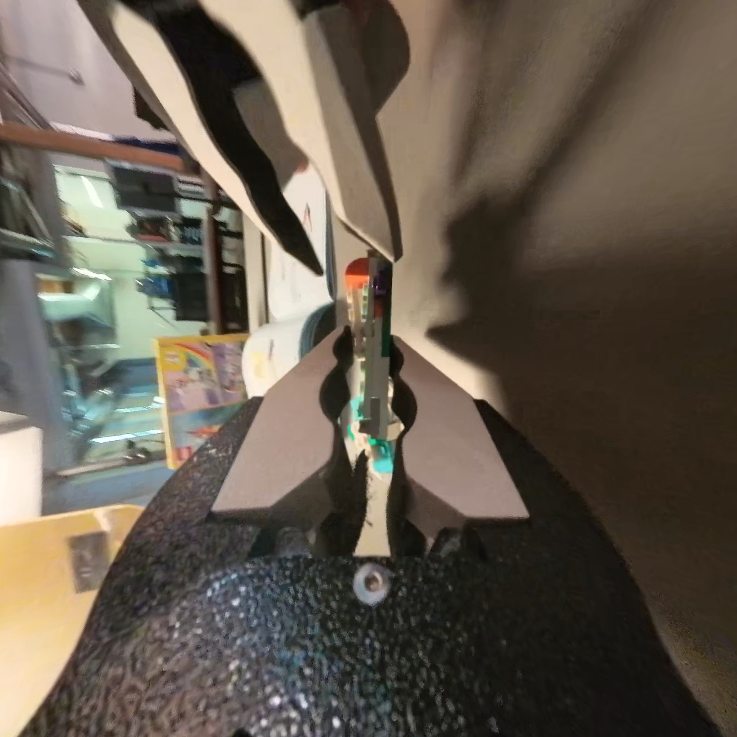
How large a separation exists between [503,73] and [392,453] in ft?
0.535

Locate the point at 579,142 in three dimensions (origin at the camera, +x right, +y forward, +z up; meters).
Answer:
(0.058, 0.085, 0.062)

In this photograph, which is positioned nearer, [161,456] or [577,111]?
[577,111]

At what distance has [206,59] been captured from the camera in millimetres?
102

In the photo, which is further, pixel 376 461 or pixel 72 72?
pixel 72 72

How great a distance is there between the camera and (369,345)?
0.403ft

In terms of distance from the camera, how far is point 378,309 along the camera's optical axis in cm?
12.4

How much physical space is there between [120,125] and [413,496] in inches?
293.57

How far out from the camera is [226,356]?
47.0 cm

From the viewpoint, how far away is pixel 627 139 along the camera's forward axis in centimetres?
7.6

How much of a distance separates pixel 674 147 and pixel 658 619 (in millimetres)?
114

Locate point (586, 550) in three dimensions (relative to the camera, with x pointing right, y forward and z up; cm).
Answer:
(4.1, 5.8, -3.4)

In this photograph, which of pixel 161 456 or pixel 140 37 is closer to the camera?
pixel 140 37

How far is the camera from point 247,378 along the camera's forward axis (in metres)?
0.359

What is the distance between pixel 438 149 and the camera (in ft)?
0.427

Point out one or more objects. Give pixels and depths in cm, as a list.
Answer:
- lego box [199,395]: 45.7 cm

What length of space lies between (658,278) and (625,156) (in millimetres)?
32

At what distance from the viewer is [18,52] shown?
431.4cm
